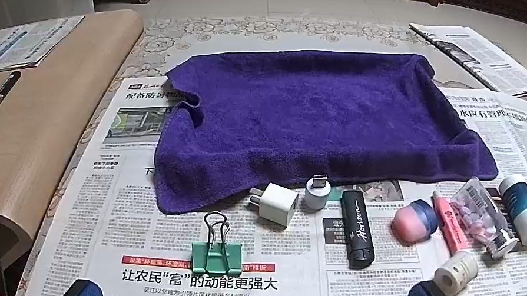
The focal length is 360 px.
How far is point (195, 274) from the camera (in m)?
0.30
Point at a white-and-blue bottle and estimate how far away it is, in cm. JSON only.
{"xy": [523, 210], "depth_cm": 30.2}
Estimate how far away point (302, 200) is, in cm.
35.1
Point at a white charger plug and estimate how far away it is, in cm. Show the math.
Location: (278, 205)
Edges: (265, 218), (279, 185)
Size in pixels = √((279 − 265)² + (218 − 185)²) = 36 px
Actual size ≈ 3.2 cm
Distance = focal length × actual size ÷ size in pixels = 360 × 3.2 ÷ 36 = 32.0 cm
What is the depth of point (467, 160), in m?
0.36
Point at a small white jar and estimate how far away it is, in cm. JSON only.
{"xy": [455, 273], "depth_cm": 26.1}
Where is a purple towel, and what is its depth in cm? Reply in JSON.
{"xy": [310, 119], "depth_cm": 43.0}
